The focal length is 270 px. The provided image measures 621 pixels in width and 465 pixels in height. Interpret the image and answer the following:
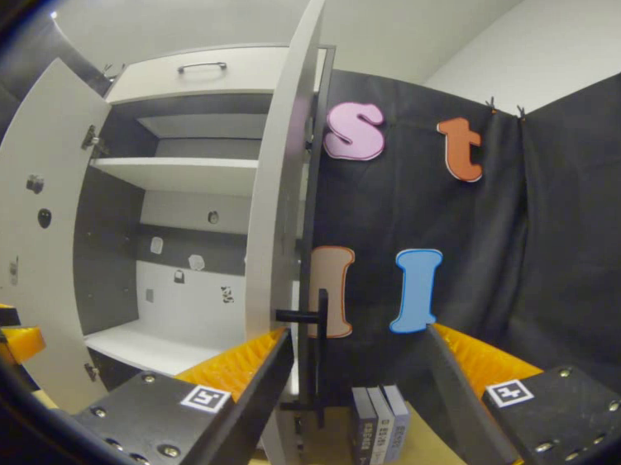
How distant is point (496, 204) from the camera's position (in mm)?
722

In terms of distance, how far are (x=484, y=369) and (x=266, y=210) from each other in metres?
0.141

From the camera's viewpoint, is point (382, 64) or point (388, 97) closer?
point (388, 97)

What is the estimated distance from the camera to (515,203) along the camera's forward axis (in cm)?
70.4

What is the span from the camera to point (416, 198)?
0.726 metres

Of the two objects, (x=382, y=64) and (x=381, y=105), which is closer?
(x=381, y=105)

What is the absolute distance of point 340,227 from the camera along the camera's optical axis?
2.373 ft

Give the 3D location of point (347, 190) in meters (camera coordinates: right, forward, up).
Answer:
(0.104, 0.732, 0.135)

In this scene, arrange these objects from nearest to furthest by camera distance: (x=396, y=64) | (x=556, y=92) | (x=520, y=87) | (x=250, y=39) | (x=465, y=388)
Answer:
(x=465, y=388)
(x=556, y=92)
(x=520, y=87)
(x=250, y=39)
(x=396, y=64)

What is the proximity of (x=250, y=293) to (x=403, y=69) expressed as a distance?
2123 mm

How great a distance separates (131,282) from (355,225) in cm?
68.3

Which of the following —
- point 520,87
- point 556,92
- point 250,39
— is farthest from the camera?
point 250,39

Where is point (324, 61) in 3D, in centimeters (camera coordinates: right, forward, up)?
(1.2, 42.6, 38.4)

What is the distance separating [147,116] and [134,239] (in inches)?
14.99

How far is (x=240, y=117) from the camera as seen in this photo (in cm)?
52.4

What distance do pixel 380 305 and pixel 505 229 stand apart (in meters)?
0.502

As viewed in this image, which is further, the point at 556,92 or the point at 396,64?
the point at 396,64

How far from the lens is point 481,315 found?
68.2 cm

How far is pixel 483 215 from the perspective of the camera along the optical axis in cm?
72.5

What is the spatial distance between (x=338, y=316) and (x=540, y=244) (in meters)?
0.724

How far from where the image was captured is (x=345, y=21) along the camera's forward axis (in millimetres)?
1150

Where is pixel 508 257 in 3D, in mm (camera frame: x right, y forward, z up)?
(656, 703, -105)

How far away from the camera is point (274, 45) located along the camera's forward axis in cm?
43.7
